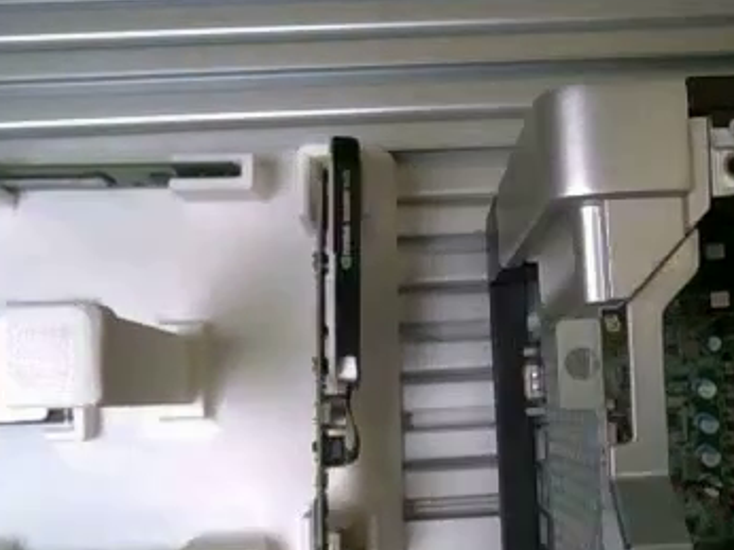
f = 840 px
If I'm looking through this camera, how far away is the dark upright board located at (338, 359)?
Roughly 29.8 centimeters from the viewpoint.
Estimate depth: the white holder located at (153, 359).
31.4 centimeters or so.
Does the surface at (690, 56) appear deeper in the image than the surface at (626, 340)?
Yes.
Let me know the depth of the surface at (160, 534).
Depth: 36.2 centimeters.
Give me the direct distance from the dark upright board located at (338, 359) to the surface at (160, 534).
Roughly 13.2 centimeters.
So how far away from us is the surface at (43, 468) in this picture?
36.9 centimeters.
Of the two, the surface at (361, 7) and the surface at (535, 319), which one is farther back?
Looks like the surface at (361, 7).
